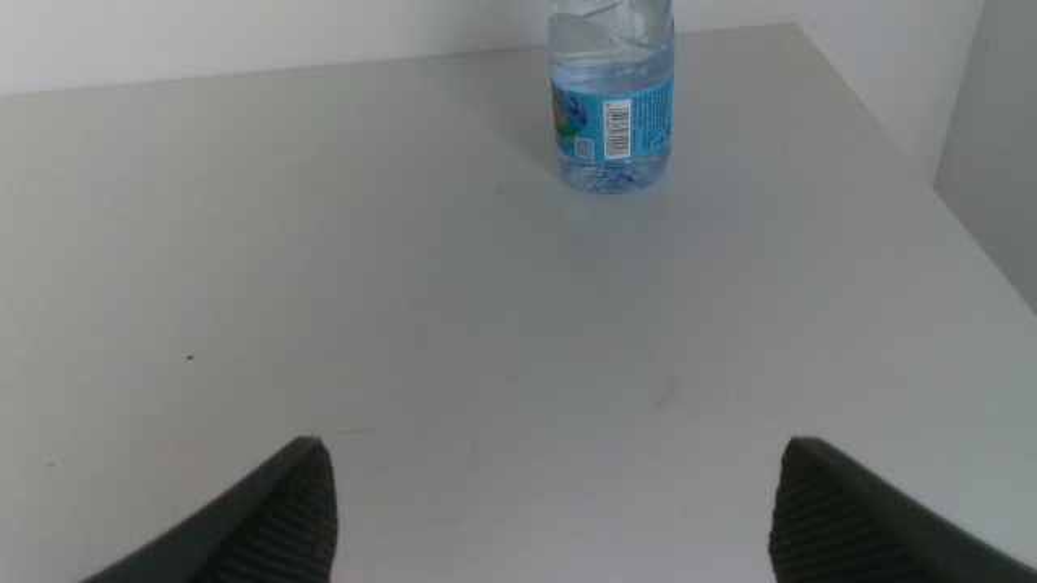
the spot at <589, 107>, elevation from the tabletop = 61 millimeters
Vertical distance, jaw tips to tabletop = 127 millimeters
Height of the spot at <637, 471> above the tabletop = 0 millimeters
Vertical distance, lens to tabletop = 227 millimeters
